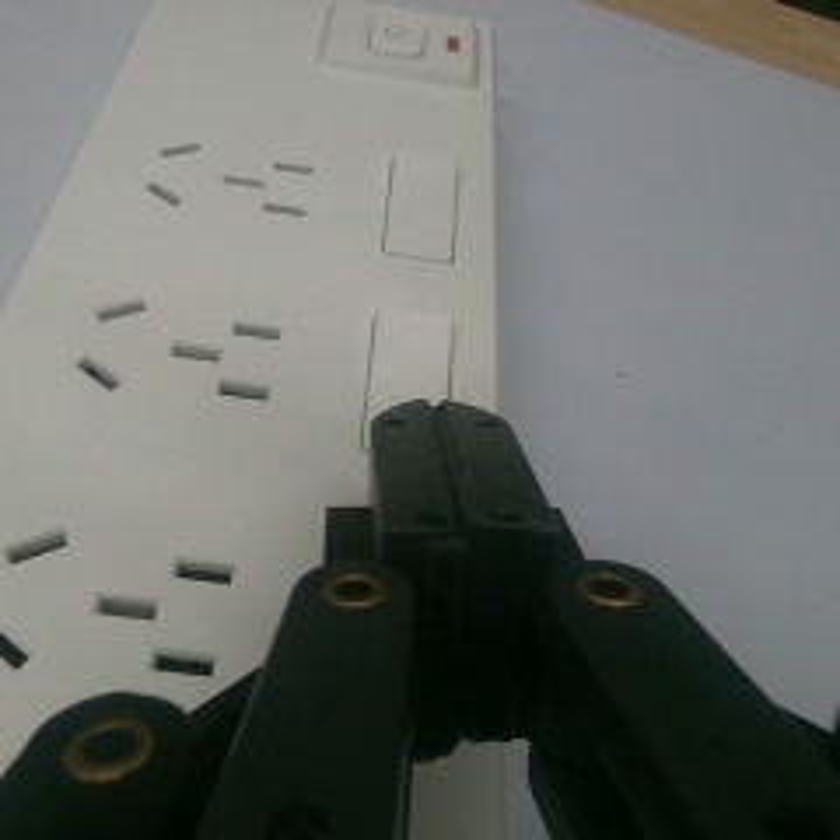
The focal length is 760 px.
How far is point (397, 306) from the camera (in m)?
0.137
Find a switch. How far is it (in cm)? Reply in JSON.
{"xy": [418, 236], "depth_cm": 14.7}
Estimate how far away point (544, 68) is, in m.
0.233
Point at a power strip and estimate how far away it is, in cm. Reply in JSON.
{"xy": [253, 295], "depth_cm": 13.5}
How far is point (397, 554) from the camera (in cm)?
7.5
